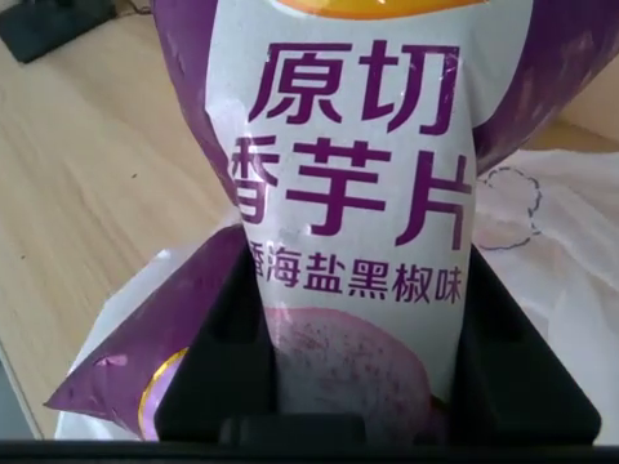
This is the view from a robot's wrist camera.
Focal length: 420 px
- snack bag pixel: [350, 168]
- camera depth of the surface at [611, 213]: 9.8 in
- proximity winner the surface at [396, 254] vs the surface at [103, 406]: the surface at [396, 254]
